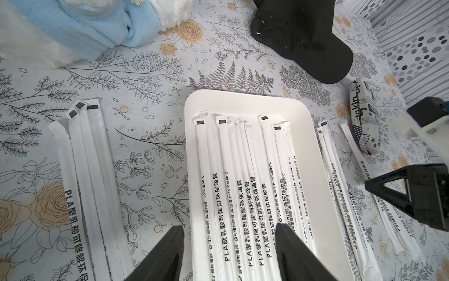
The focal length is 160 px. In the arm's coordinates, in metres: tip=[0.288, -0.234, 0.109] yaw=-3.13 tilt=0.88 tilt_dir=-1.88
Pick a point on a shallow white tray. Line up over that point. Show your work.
Shallow white tray: at (234, 104)
Where the gripper would land: (197, 218)
Offset right in the picture ≈ 0.041 m
Offset up in the picture ≈ 0.136 m
Picture right, in the arm's axes = (cos(yaw), sin(yaw)) = (cos(-3.13), sin(-3.13)) = (-1.000, -0.012)
Picture up, in the arm's axes = (-sin(yaw), cos(yaw)) = (0.012, -1.000)
Move = offset right × picture right + offset up × picture up = 0.041 × (-1.000, -0.012) + 0.136 × (0.012, -1.000) = (-0.039, -0.136) m
New position = tip + move = (0.288, -0.234) + (-0.039, -0.136) = (0.249, -0.370) m
Distance to move = √((-0.039)² + (-0.136)²) = 0.141 m
Lined up to begin with (within 0.02 m)? 0.141 ≥ 0.02, so no
